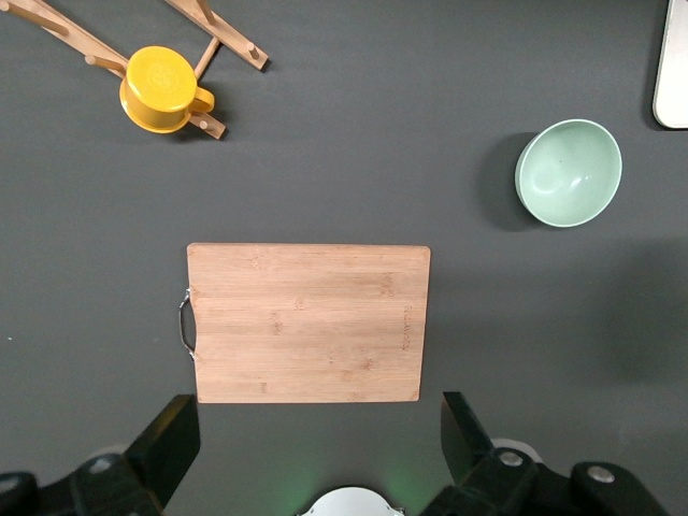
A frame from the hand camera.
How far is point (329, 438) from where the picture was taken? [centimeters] Its depth is about 65.4 cm.
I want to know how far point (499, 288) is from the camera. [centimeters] I'd estimate 61.3 cm.
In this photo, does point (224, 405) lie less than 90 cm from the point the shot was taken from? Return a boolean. True
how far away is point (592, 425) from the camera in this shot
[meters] Estimated at 0.680 m.
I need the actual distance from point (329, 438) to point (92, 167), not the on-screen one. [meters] Roughly 0.516 m.
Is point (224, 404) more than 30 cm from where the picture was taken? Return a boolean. True
